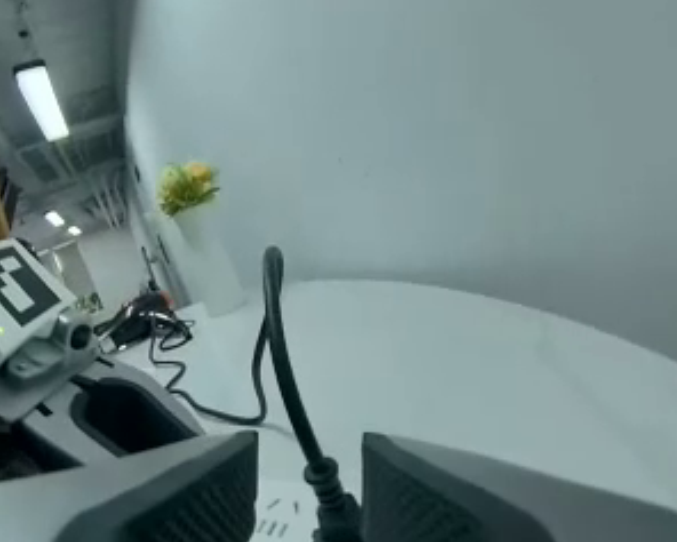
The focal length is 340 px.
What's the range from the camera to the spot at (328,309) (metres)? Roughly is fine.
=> 0.53 metres.
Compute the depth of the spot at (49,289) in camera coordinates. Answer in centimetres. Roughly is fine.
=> Maybe 18 centimetres.
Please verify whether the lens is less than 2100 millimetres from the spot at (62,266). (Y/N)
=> N
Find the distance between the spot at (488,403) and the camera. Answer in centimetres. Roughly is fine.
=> 23 centimetres from the camera.
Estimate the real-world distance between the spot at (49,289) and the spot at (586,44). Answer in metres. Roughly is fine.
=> Best guess: 0.47 metres.
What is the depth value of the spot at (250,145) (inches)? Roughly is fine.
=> About 34 inches from the camera.
